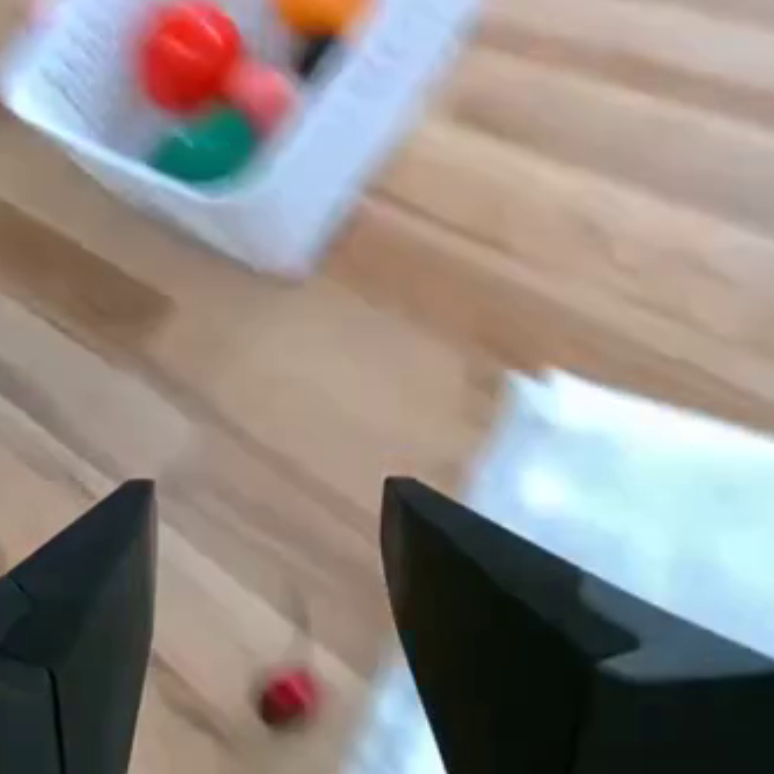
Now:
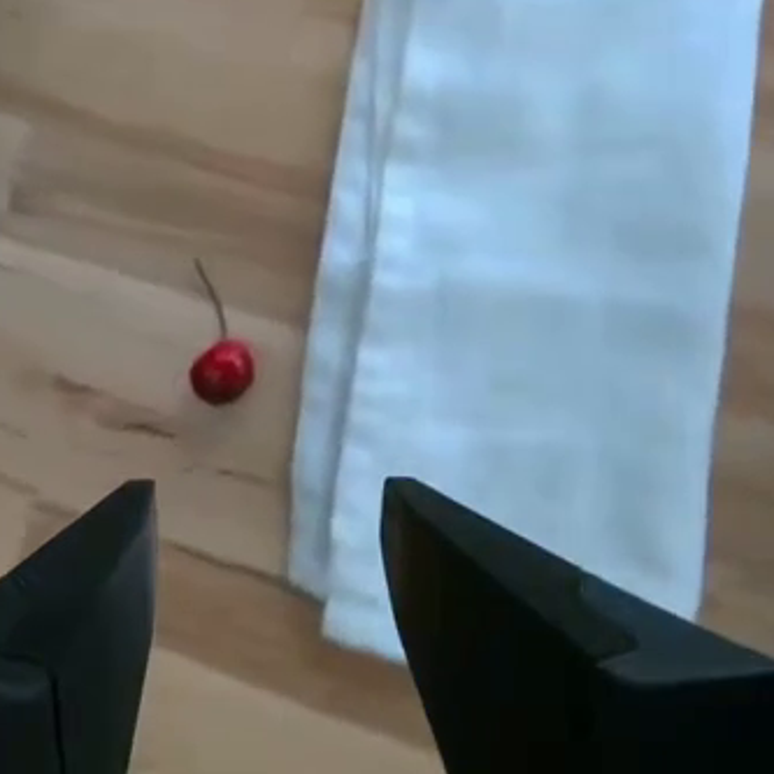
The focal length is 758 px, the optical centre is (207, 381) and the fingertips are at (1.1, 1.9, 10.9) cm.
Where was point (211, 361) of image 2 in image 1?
[277, 683]
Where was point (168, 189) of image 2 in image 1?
[291, 515]
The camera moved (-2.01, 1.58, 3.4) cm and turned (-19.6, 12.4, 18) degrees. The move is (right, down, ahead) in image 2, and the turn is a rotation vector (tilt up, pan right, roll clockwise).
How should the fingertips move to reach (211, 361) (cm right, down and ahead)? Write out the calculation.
In image 1: (277, 683)
Lens distortion: small
Corrected for the turn = (277, 683) rotated by (19.6, -12.4, -18) degrees = (159, 403)
Parallax in x = 159 − 211 = -52 px
Pixels from centre = 159 − 207 = -48 px
Depth = (focal length × move right − pixels from centre × move ahead) / parallax = (758 × (-2.01) − (-48) × 3.4) / (-52) = (-1523.58 − (-163.2)) / (-52) = -1360.38 / (-52) = 26.2 cm
Right of the camera = (x − centre x) × depth / focal length = (211 − 207) × 26.2 / 758 = 0.1 cm
Down from the camera = (y − centre y) × depth / focal length = (361 − 381) × 26.2 / 758 = -0.7 cm
Offset = (right, down, depth) − fingertips = (0.1, -0.7, 26.2) − (1.1, 1.9, 10.9) = (-1.0, -2.6, 15.3) cm
Between the fingers? no
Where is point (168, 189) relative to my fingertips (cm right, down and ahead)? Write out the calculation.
In image 1: (291, 515)
Lens distortion: small
Corrected for the turn = (291, 515) rotated by (19.6, -12.4, -18) degrees = (124, 250)
Parallax in y = 250 − 189 = 61 px
Pixels from centre = 250 − 381 = -131 px
Depth = (focal length × move down − pixels from centre × move ahead) / parallax = (758 × 1.58 − (-131) × 3.4) / 61 = (1197.64 − (-445.4)) / 61 = 1643.04 / 61 = 26.9 cm
Right of the camera = (x − centre x) × depth / focal length = (168 − 207) × 26.9 / 758 = -1.4 cm
Down from the camera = (y − centre y) × depth / focal length = (189 − 381) × 26.9 / 758 = -6.8 cm
Offset = (right, down, depth) − fingertips = (-1.4, -6.8, 26.9) − (1.1, 1.9, 10.9) = (-2.5, -8.7, 16.0) cm
Between the fingers? no
